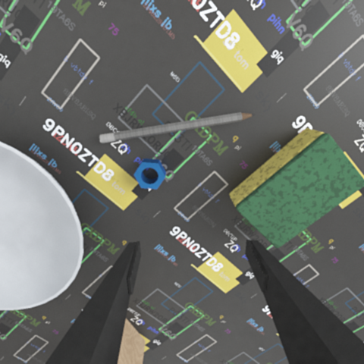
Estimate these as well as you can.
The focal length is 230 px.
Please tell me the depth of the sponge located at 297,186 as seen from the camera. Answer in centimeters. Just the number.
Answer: 20.2
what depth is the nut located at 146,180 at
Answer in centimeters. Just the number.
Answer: 22.5
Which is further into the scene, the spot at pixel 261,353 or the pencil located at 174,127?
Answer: spot at pixel 261,353
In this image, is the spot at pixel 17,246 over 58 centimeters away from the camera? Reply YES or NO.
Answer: NO.
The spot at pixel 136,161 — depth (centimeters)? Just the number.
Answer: 22.6
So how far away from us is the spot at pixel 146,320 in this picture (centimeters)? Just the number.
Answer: 30.2
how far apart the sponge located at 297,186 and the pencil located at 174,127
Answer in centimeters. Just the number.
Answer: 11.7
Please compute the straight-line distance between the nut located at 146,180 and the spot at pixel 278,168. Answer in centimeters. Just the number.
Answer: 12.0
